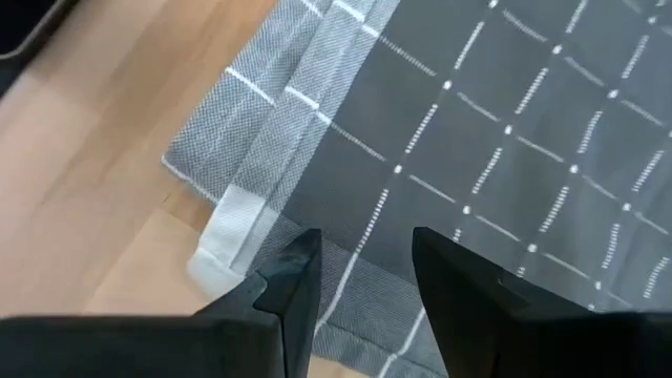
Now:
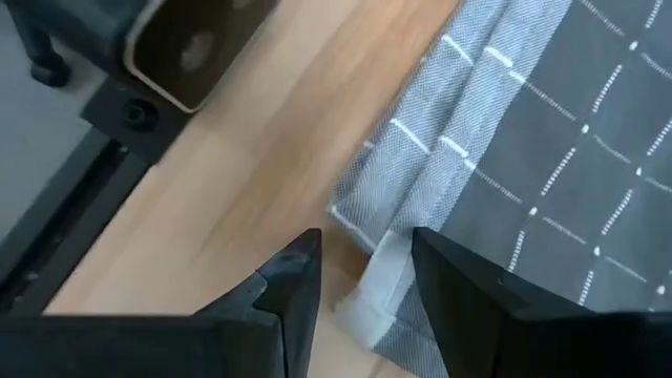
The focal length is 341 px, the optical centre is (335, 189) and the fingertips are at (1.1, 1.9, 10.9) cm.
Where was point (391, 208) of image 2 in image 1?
[233, 161]
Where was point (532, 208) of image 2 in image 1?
[397, 166]
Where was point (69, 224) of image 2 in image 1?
out of view
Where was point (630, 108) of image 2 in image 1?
[494, 66]
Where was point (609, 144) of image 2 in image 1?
[475, 101]
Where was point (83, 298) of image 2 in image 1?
out of view
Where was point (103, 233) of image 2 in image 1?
out of view
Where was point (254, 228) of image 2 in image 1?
[98, 183]
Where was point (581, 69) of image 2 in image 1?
[440, 26]
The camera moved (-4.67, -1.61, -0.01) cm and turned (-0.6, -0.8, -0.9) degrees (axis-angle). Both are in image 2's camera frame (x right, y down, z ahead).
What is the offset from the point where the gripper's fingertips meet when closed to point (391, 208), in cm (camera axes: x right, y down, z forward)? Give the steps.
Match in image 1: (233, 161)
Lens distortion: small
Without the rotation = (233, 161) rotated by (0.6, 0.8, 0.9) degrees = (239, 156)
Disparity in x = 239 - 391 = -152 px
Pixels from centre = 239 - 335 = -96 px
Depth = (focal length * move right - pixels from centre * move ahead) / disparity = (341 * (-4.67) - (-96) * (-0.01)) / (-152) = (-1592.47 - 0.96) / (-152) = -1593.43 / (-152) = 10.5 cm
Right of the camera = (x - centre x) * depth / focal length = (391 - 335) * 10.5 / 341 = 1.7 cm
Down from the camera = (y - centre y) * depth / focal length = (208 - 189) * 10.5 / 341 = 0.6 cm
Offset = (right, down, depth) - fingertips = (1.7, 0.6, 10.5) - (1.1, 1.9, 10.9) = (0.6, -1.3, -0.4) cm
Between the fingers? maybe
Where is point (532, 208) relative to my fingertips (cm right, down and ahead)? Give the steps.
Match in image 1: (397, 166)
Lens distortion: small
Without the rotation = (397, 166) rotated by (0.6, 0.8, 0.9) degrees = (402, 163)
Disparity in x = 402 - 532 = -130 px
Pixels from centre = 402 - 335 = 67 px
Depth = (focal length * move right - pixels from centre * move ahead) / disparity = (341 * (-4.67) - 67 * (-0.01)) / (-130) = (-1592.47 - (-0.67)) / (-130) = -1591.8 / (-130) = 12.2 cm
Right of the camera = (x - centre x) * depth / focal length = (532 - 335) * 12.2 / 341 = 7.0 cm
Down from the camera = (y - centre y) * depth / focal length = (208 - 189) * 12.2 / 341 = 0.7 cm
Offset = (right, down, depth) - fingertips = (7.0, 0.7, 12.2) - (1.1, 1.9, 10.9) = (5.9, -1.2, 1.3) cm
Between the fingers? no
